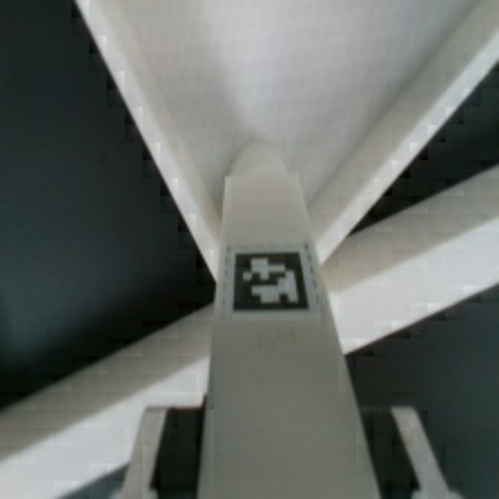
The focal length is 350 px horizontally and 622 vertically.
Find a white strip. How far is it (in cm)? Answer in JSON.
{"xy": [464, 61], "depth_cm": 15.0}
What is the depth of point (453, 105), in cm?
14.9
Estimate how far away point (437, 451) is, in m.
0.232
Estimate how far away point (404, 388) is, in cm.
21.9
